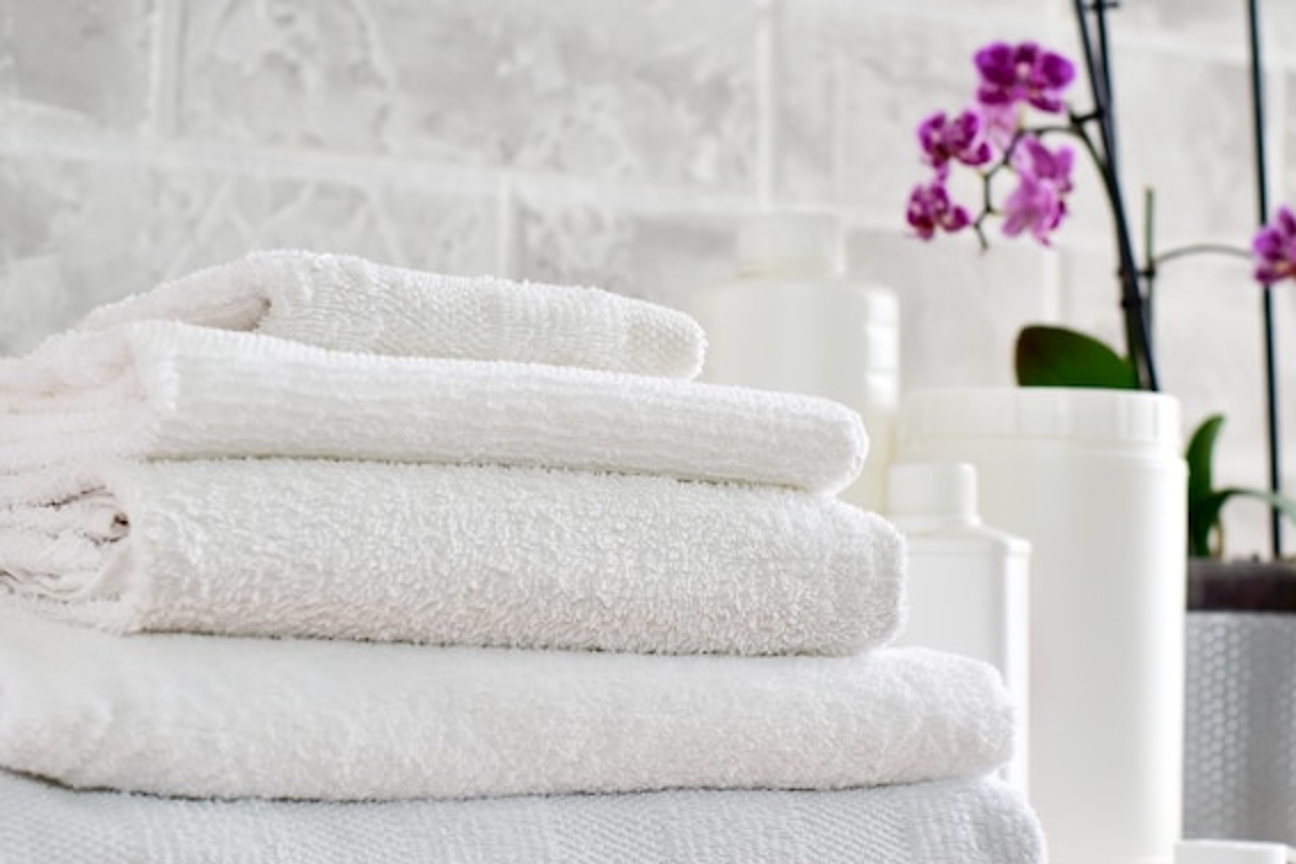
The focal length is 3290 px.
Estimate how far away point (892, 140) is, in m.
1.466
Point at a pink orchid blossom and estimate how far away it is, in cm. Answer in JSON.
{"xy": [1022, 76], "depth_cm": 135.3}
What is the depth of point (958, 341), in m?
1.478
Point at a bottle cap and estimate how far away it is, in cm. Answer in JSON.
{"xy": [1045, 417], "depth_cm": 123.4}
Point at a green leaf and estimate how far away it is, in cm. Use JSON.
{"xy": [1203, 490], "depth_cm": 138.7}
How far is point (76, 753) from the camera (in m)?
0.931
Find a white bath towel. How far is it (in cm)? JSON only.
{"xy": [421, 312], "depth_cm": 103.1}
